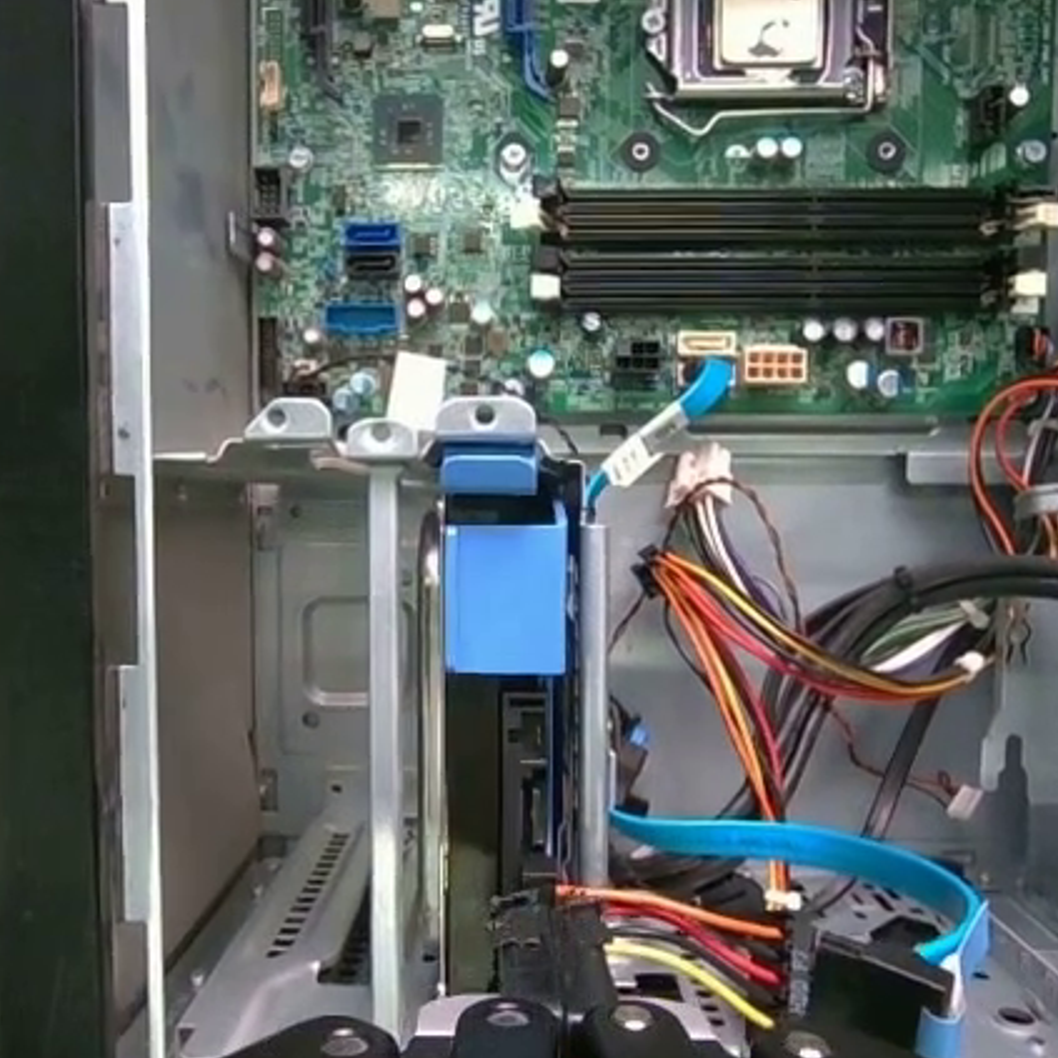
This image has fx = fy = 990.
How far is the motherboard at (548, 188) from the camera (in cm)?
30.0
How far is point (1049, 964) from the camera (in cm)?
26.2
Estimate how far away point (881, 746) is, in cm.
32.6
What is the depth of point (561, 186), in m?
0.30
